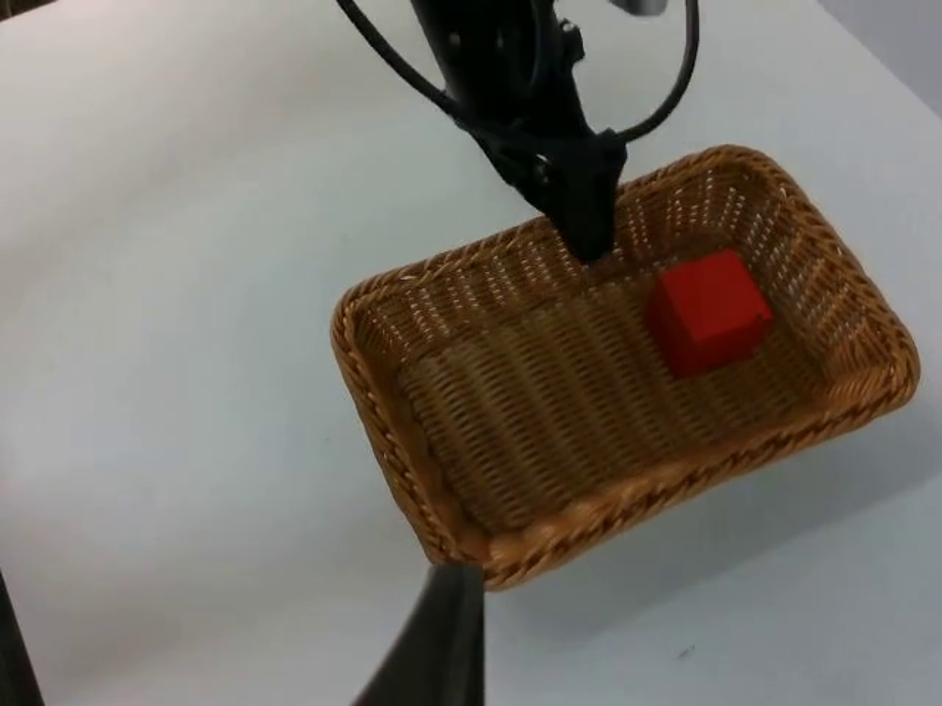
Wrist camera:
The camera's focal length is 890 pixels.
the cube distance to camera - 505 millimetres
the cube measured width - 67 millimetres
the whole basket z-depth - 528 millimetres
